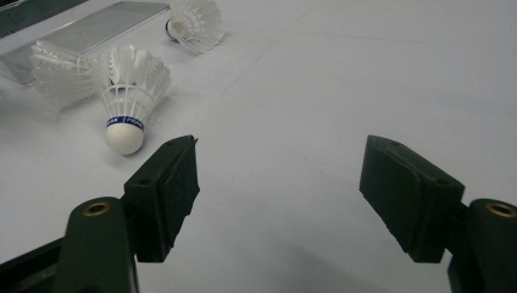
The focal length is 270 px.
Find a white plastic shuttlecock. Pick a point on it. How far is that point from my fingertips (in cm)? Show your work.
Where the fingertips would meet: pixel (278, 166), depth ≈ 11.2 cm
White plastic shuttlecock: pixel (64, 68), depth ≈ 23.5 cm
Ahead = object depth − fingertip depth = 23.5 − 11.2 = 12.3 cm
Right of the fingertips ≈ -18.2 cm
Down from the fingertips ≈ -7.8 cm
Total distance = √(ahead² + right² + down²) = √(12.3² + (-18.2)² + (-7.8)²) = 23.3 cm
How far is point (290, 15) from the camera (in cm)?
34.3
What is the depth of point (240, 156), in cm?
18.2
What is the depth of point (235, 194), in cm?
16.1
